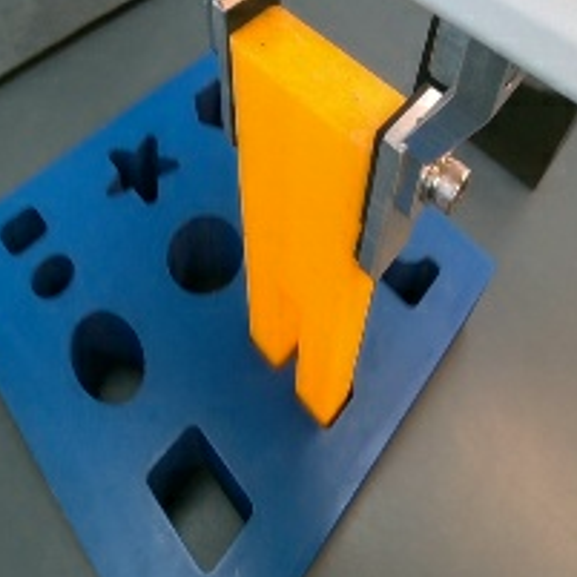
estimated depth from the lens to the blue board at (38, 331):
22.0 centimetres
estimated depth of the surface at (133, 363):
26.1 centimetres
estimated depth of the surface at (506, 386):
27.7 centimetres
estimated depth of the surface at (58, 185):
26.2 centimetres
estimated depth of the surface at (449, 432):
26.1 centimetres
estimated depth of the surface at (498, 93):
8.8 centimetres
